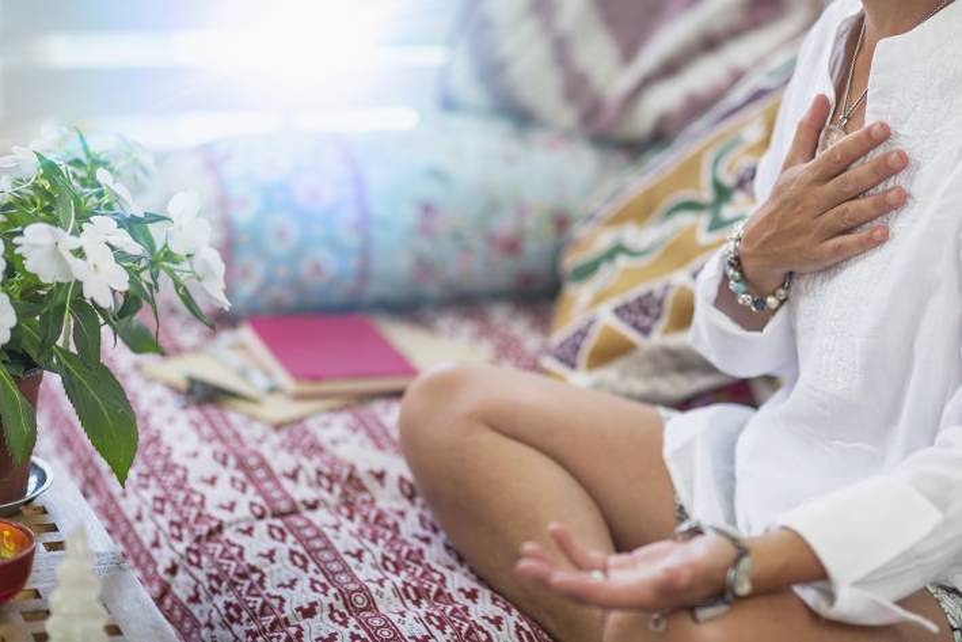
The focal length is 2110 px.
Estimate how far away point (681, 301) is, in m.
2.317
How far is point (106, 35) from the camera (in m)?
3.036
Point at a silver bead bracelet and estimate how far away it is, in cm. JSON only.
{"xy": [742, 285], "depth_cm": 189.1}
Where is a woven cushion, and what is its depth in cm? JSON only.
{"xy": [660, 253], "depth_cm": 242.3}
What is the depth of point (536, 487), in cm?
189.1
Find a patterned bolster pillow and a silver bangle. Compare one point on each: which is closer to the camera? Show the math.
Patterned bolster pillow: pixel (392, 213), depth ≈ 259.2 cm
Silver bangle: pixel (730, 577), depth ≈ 162.5 cm
Compare the depths: 162.5 < 259.2
Closer to the camera: silver bangle
